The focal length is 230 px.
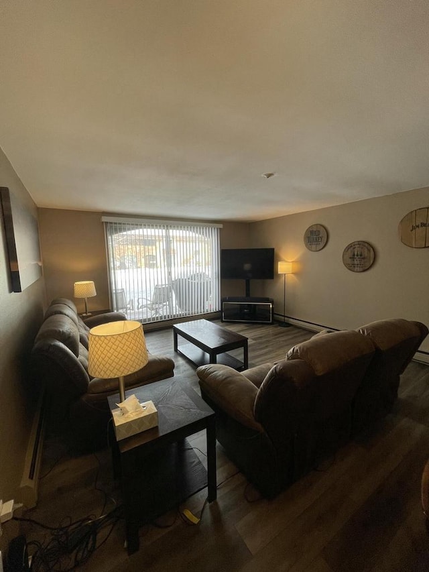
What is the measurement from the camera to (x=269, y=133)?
60.4 inches

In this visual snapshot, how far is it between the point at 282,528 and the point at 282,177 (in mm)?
2775

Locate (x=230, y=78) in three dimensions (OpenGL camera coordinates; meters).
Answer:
(0.07, 0.96, -1.05)

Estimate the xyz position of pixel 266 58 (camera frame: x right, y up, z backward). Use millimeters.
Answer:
(216, 946, -942)

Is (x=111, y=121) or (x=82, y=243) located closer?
(x=111, y=121)

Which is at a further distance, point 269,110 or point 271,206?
point 271,206

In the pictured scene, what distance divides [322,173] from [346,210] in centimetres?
181

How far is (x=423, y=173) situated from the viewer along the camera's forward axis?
2.37 metres

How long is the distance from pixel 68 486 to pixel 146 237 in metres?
3.77

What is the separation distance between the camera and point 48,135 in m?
1.49

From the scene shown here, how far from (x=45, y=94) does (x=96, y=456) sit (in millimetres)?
2327

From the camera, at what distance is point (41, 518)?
1305 millimetres

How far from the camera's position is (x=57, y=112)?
1.26m

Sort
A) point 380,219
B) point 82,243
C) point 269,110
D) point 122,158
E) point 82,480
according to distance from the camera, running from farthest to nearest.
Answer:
1. point 82,243
2. point 380,219
3. point 122,158
4. point 82,480
5. point 269,110

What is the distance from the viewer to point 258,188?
2807 mm

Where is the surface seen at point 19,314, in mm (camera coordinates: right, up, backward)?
(-1472, -213, -1710)

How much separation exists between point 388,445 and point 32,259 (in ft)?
11.6

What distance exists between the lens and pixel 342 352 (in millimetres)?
1260

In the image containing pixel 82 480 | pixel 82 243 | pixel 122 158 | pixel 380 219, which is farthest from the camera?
pixel 82 243

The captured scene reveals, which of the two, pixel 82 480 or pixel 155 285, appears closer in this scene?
pixel 82 480

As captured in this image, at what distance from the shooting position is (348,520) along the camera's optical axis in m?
1.27

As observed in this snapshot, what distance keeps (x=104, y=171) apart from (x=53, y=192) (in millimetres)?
1120

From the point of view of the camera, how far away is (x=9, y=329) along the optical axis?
1.40 metres
